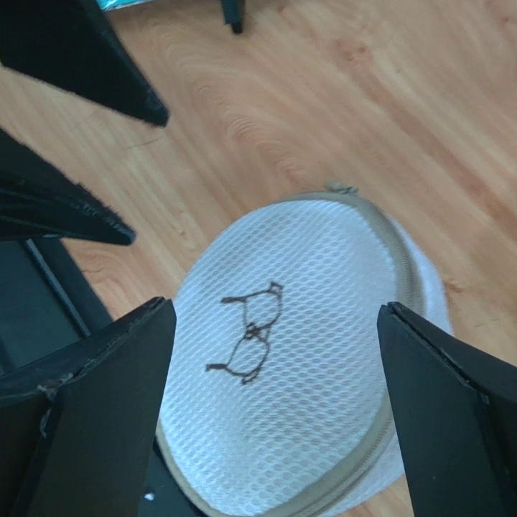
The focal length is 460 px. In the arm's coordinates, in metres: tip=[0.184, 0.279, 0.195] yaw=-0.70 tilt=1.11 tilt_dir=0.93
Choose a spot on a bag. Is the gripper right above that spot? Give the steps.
Bag: at (297, 377)
Where the gripper would land: (295, 327)
Error right in the picture ≈ 0.002 m
Error up in the picture ≈ -0.024 m
Picture right, in the arm's axes = (cos(yaw), sin(yaw)) = (cos(-0.70), sin(-0.70)) = (0.765, -0.644)
Picture up, in the arm's axes = (-sin(yaw), cos(yaw)) = (0.644, 0.765)
Move = error right × picture right + error up × picture up = 0.002 × (0.765, -0.644) + (-0.024) × (0.644, 0.765) = (-0.014, -0.020) m
New position = tip + move = (0.184, 0.279) + (-0.014, -0.020) = (0.170, 0.259) m
Length of the move = √((-0.014)² + (-0.020)²) = 0.024 m
Lined up (within 0.02 m)? 0.024 ≥ 0.02, so no
